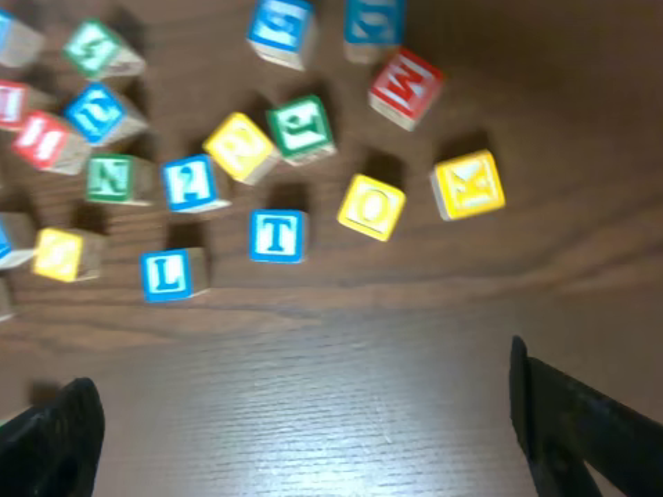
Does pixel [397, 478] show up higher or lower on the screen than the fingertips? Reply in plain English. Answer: In the image, pixel [397, 478] appears lower than the fingertips.
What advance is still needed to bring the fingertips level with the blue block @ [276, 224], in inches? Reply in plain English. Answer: Moving straight along its axis, the tool tip reaches the level of the blue block @ [276, 224] after 6.8 inches.
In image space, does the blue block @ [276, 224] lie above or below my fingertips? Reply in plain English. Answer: In the picture, the blue block @ [276, 224] is above the fingertips.
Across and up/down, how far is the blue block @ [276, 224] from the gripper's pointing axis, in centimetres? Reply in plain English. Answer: To line the gripper up with the blue block @ [276, 224] in its own frame, it should move 1.2 centimetres left and 2.7 centimetres down.
